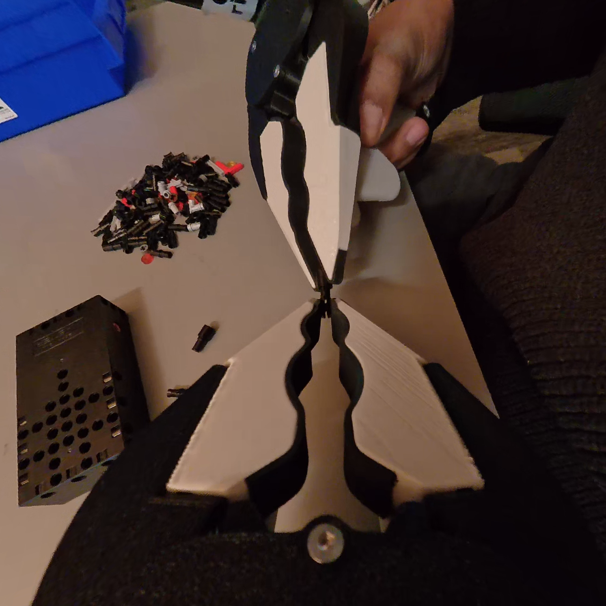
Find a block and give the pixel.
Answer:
(70, 404)

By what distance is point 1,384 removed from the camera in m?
0.23

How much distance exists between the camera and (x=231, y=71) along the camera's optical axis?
375 millimetres

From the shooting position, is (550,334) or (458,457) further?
(550,334)

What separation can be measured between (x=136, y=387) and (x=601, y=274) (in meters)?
0.24

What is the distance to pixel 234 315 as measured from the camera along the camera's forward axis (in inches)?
8.46

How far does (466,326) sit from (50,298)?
295 mm

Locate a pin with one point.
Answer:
(324,297)

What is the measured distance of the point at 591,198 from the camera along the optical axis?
14.0 centimetres

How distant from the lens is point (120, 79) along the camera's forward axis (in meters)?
0.40

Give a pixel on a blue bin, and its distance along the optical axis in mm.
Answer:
[23,42], 344 mm

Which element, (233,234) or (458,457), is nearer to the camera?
(458,457)

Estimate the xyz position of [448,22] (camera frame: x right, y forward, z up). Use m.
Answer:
(0.085, 0.199, 0.158)

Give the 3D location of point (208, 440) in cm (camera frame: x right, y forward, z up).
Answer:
(-2.1, 7.2, -3.1)

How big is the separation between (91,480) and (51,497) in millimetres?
18

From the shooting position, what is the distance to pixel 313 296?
208 millimetres

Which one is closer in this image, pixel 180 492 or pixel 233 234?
pixel 180 492

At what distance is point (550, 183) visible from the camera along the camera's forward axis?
6.66 inches

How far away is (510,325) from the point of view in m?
0.15
